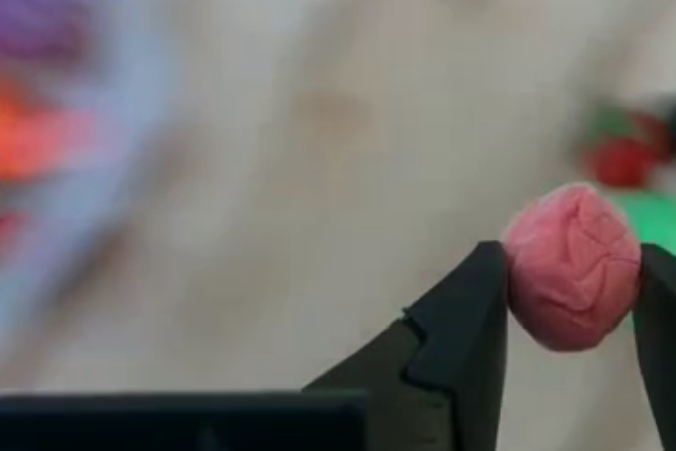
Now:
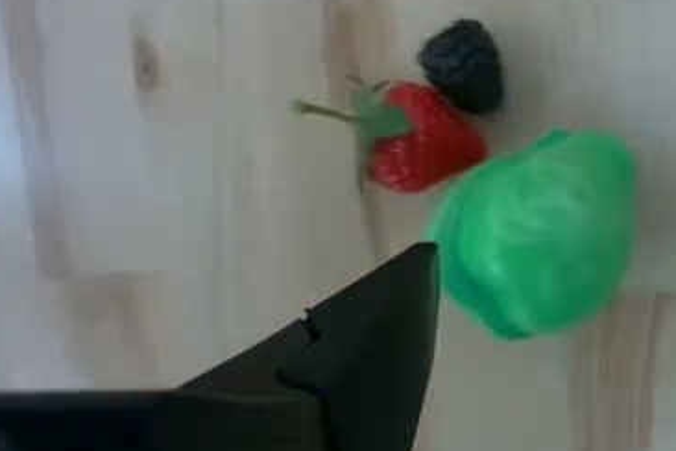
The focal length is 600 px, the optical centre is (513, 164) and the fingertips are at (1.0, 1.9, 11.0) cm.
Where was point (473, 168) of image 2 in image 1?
[637, 192]
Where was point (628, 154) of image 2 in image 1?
out of view
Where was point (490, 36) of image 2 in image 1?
out of view
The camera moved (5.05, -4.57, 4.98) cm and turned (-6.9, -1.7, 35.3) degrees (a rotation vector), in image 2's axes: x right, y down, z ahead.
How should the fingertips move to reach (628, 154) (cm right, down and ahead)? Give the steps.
Match in image 1: out of view, so can't triangulate
Depth ≈ 17.8 cm
Right of the camera = (x - centre x) · depth / focal length = (628 - 513) · 17.8 / 600 = 3.4 cm
Down from the camera = (y - centre y) · depth / focal length = (154 - 164) · 17.8 / 600 = -0.3 cm
From the fingertips = (right, down, depth) - fingertips = (3.4, -0.3, 17.8) - (1.0, 1.9, 11.0) = (2.4, -2.2, 6.8) cm
Between the fingers? no
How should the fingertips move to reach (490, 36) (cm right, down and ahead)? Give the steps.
Match in image 1: out of view, so can't triangulate
Depth ≈ 17.3 cm
Right of the camera = (x - centre x) · depth / focal length = (490 - 513) · 17.3 / 600 = -0.7 cm
Down from the camera = (y - centre y) · depth / focal length = (36 - 164) · 17.3 / 600 = -3.7 cm
From the fingertips = (right, down, depth) - fingertips = (-0.7, -3.7, 17.3) - (1.0, 1.9, 11.0) = (-1.7, -5.6, 6.3) cm
Between the fingers? no
